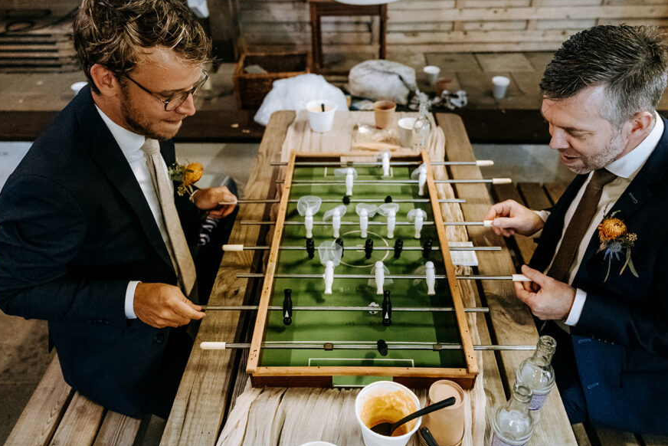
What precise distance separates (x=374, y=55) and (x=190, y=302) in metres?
4.91

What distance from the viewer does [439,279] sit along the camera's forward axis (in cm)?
205

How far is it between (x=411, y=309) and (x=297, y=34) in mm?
4963

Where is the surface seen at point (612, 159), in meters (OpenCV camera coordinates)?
(1.09, -0.25, 1.90)

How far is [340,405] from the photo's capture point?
1.66 m

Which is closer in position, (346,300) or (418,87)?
(346,300)

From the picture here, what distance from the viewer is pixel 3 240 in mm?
1774

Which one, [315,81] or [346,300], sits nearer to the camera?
[346,300]

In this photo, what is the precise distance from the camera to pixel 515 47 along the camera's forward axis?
19.9 feet

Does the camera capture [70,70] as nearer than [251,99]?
No

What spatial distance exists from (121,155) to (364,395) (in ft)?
4.28

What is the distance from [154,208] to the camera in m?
2.32

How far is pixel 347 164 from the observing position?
2725 millimetres

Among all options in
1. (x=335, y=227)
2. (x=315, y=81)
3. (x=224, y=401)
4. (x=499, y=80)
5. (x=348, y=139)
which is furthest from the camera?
(x=499, y=80)

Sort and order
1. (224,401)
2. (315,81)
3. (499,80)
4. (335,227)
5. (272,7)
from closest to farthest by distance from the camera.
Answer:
(224,401), (335,227), (315,81), (499,80), (272,7)

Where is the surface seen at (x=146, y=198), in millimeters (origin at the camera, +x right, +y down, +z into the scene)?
(-822, -107, 2202)

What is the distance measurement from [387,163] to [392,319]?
0.99 m

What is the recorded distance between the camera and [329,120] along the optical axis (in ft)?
10.0

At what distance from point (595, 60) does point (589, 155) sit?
360mm

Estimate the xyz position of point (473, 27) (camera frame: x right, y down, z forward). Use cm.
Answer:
(171, -239, 596)

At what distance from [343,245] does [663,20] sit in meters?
5.90

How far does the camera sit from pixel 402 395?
152cm

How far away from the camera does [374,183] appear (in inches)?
102
